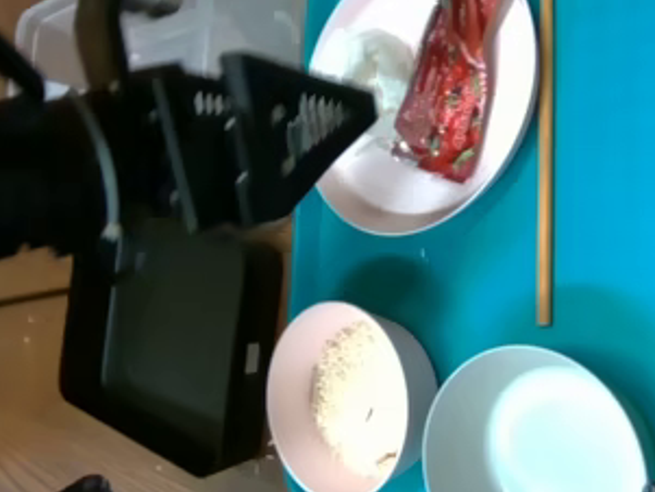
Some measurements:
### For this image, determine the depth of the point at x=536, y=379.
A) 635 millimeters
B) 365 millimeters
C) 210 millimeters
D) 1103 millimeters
B

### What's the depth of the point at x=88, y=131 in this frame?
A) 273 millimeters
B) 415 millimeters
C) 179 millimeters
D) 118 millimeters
A

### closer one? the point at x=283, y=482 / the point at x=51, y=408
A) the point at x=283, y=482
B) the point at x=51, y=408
A

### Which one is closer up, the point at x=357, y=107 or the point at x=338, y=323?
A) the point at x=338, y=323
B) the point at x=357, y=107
B

